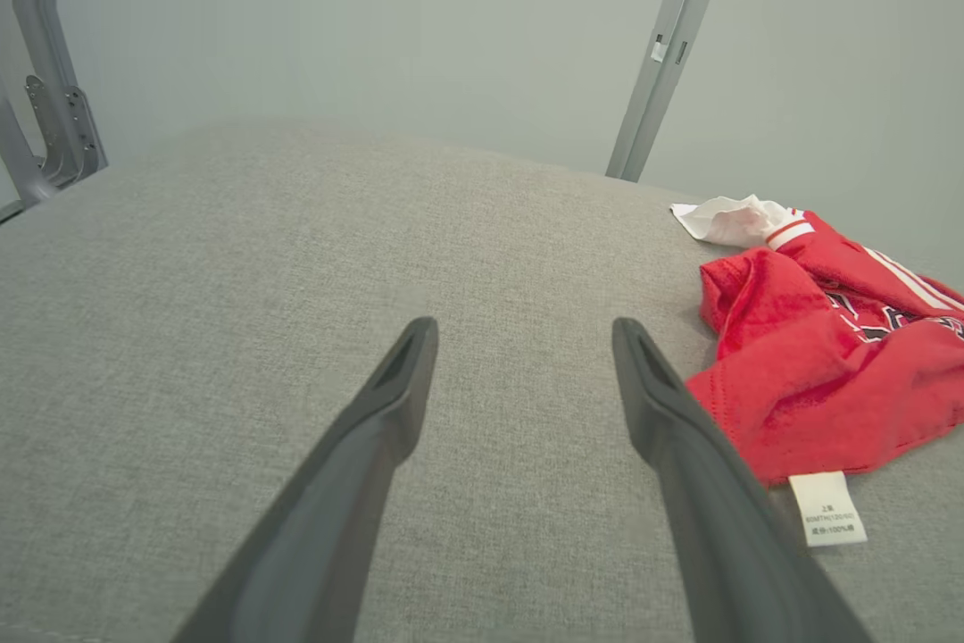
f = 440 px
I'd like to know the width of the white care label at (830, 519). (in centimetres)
Probably around 2.5 centimetres.
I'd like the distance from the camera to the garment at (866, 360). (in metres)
It's about 0.231 metres away.
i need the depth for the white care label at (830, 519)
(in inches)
Looks like 7.6 inches.
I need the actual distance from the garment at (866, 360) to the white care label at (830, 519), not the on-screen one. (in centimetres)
I'd say 9.1 centimetres.
